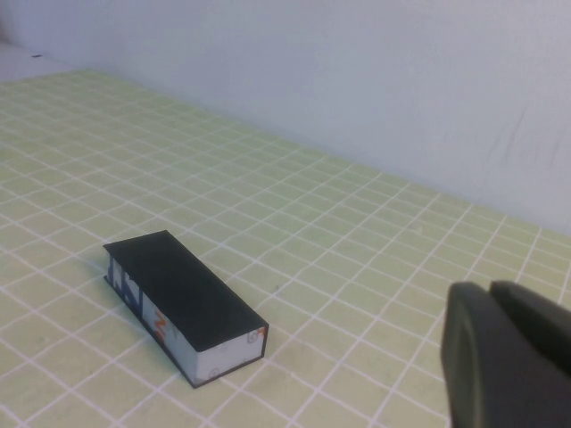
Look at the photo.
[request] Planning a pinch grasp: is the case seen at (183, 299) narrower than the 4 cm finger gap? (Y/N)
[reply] N
